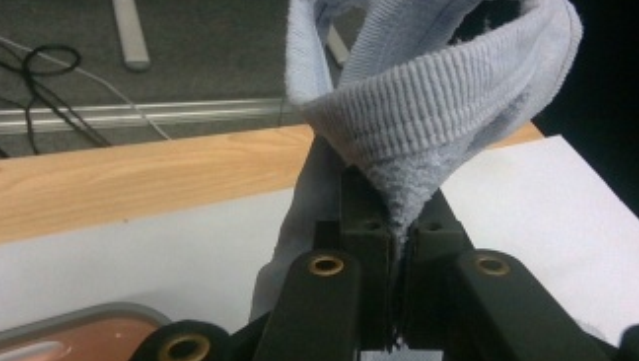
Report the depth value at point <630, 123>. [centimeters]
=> It's 97.6 cm away.
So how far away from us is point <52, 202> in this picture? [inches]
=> It's roughly 14.5 in from the lens.
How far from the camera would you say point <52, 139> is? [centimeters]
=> Point <52, 139> sits about 110.8 cm away.
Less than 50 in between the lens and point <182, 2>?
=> No.
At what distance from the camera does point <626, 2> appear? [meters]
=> 0.989 m, roughly.
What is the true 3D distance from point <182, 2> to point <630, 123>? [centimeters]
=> Close to 149.3 cm.
